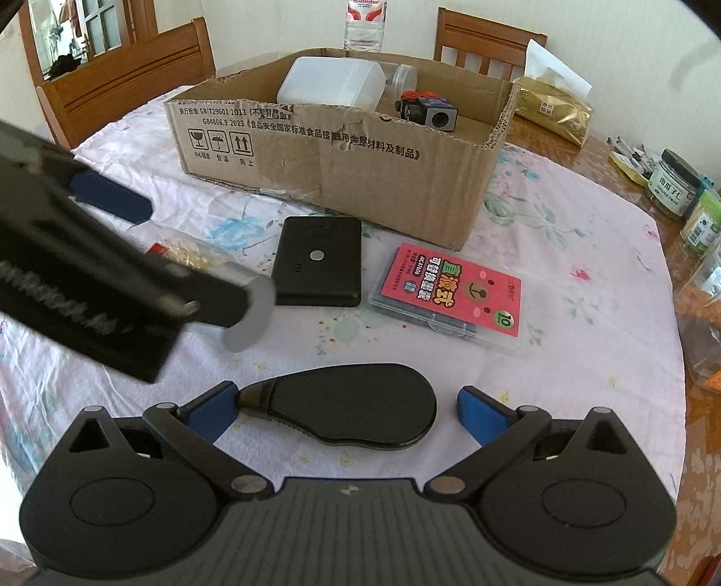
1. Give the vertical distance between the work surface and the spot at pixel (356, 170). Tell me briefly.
It's 4.2 cm up.
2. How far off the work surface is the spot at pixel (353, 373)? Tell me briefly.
It's 1.6 cm up.
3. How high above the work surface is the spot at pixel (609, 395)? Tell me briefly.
Its height is 0.0 cm.
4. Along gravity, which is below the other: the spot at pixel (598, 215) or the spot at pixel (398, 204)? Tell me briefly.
It's the spot at pixel (598, 215).
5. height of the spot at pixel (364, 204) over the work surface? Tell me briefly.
Its height is 1.9 cm.
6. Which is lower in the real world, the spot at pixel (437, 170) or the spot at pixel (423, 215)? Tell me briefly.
The spot at pixel (423, 215) is lower.
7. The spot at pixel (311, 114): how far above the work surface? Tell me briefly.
It's 7.3 cm up.
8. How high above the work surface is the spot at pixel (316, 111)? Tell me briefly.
Its height is 7.6 cm.
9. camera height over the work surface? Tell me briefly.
The camera is at 14.5 cm.
